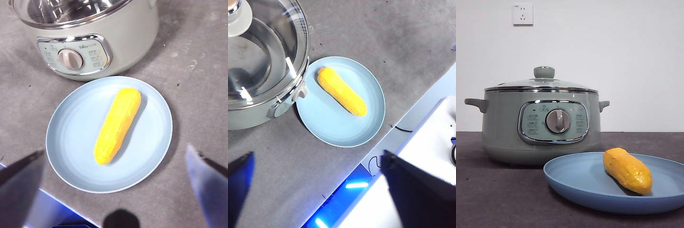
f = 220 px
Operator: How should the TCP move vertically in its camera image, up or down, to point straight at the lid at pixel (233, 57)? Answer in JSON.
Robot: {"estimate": "up"}
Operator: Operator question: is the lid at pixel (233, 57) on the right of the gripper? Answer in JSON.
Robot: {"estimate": false}
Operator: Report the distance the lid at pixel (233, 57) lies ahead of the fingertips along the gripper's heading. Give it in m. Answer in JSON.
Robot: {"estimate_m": 0.254}
